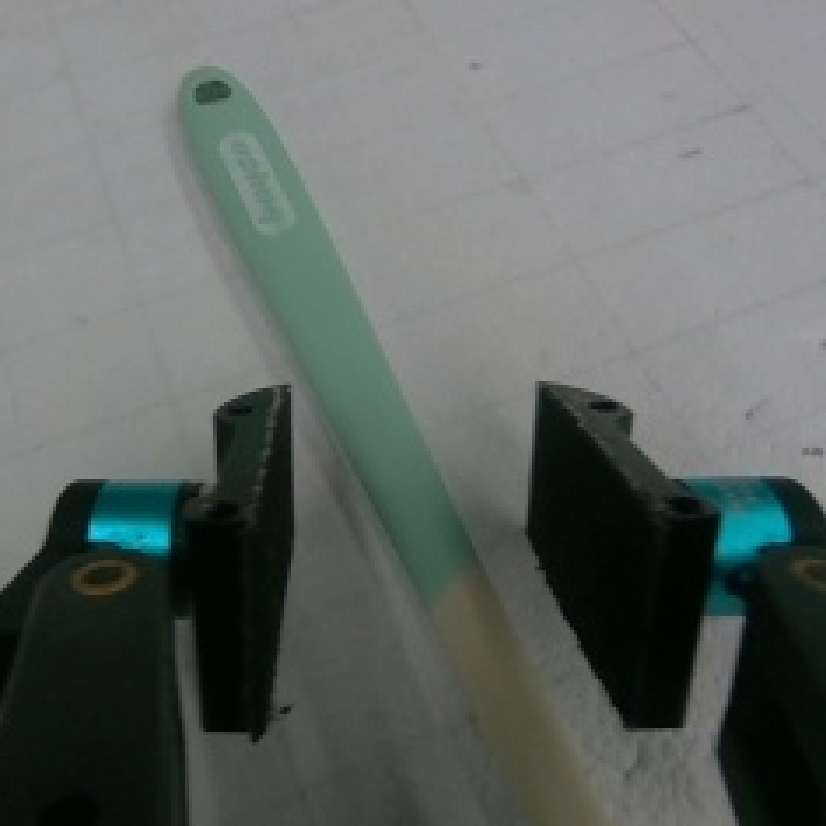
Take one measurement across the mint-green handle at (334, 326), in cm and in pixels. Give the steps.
Physical size ≈ 1.3 cm
Edge pixels: (291, 348), (363, 312)
Size in the image = sqrt((363 - 291)^2 + (348 - 312)^2) = 80 px
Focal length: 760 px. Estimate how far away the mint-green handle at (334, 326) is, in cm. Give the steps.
Depth = focal length * physical size / size in the image = 760 * 1.3 / 80 = 12.3 cm
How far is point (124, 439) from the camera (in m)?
0.12
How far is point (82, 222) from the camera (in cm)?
13.6
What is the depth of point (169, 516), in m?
0.07
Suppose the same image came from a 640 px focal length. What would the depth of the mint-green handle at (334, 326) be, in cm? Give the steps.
Depth = focal length * physical size / size in the image = 640 * 1.3 / 80 = 10.4 cm
